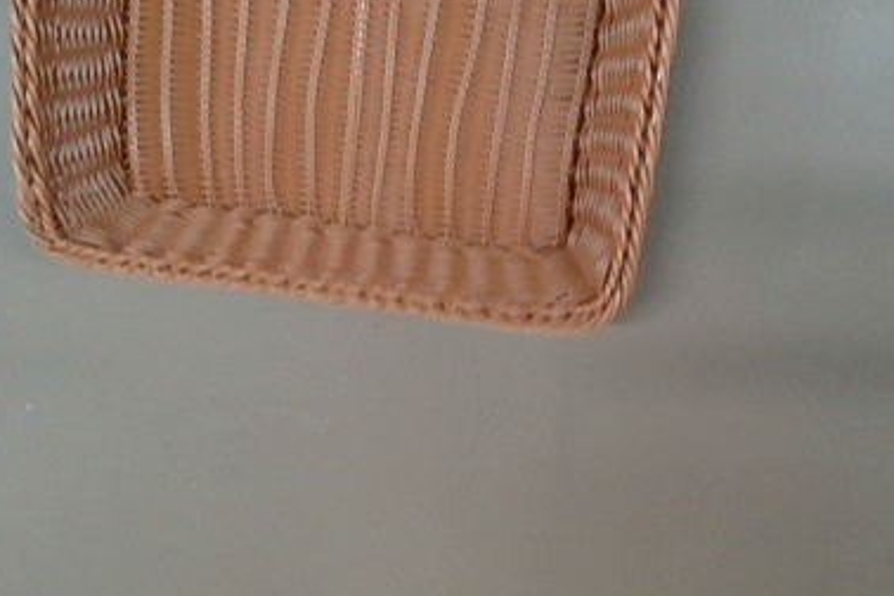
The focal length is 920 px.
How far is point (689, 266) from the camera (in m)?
0.568
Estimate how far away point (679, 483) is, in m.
0.605
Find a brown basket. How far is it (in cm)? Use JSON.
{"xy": [337, 57], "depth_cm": 53.6}
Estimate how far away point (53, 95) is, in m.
0.497
